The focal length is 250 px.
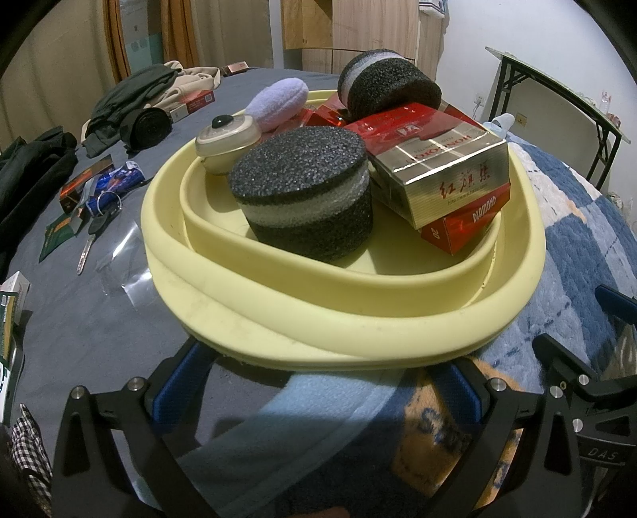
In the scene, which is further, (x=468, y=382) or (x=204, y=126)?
(x=204, y=126)

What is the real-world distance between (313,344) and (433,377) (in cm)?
5.8

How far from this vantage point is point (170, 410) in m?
0.062

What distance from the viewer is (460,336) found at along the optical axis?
0.061 metres

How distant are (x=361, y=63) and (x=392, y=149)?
0.091 metres

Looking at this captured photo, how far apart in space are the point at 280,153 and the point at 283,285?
0.058 metres

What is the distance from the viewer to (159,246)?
84 mm

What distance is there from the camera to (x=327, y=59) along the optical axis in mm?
1423

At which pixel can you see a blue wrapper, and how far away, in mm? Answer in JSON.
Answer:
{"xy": [116, 183], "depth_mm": 164}

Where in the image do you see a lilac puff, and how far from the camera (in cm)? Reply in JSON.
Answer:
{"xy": [278, 101], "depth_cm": 15.2}

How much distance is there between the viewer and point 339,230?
9.8 centimetres

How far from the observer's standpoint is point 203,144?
12.6 centimetres

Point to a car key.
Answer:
[88,243]

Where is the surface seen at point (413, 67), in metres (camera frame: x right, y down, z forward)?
(0.065, -0.132, 0.114)

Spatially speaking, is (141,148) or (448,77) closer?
(141,148)

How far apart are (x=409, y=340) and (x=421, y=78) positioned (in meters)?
0.154

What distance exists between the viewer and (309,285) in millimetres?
81

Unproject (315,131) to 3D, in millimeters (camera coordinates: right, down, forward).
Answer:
(0, -64, 106)

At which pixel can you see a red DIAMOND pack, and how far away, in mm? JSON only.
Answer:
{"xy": [466, 227], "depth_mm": 88}

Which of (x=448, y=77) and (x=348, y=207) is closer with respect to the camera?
(x=348, y=207)

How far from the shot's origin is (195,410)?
81 millimetres
